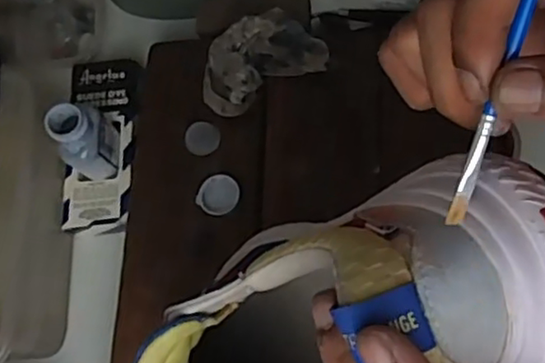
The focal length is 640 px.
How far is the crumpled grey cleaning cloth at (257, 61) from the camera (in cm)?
50.2
